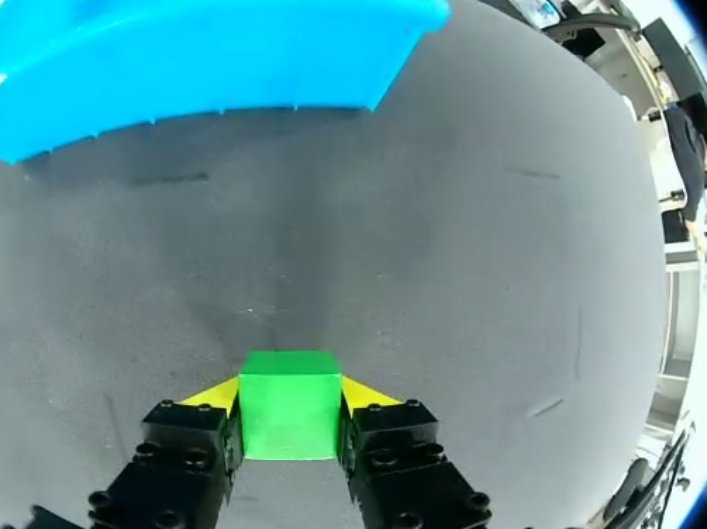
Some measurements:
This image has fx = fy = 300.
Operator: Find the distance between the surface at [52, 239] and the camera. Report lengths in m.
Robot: From the lens, the surface at [52, 239] is about 0.088 m away.
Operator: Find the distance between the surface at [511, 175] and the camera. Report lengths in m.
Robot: From the lens, the surface at [511, 175] is about 0.151 m away.
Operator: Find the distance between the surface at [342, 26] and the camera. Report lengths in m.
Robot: From the lens, the surface at [342, 26] is about 0.070 m away.
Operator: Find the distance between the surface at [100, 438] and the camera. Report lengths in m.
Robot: From the lens, the surface at [100, 438] is about 0.087 m away.
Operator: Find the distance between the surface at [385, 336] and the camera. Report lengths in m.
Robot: From the lens, the surface at [385, 336] is about 0.126 m away.
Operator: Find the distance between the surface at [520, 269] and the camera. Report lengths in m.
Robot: From the lens, the surface at [520, 269] is about 0.147 m away.
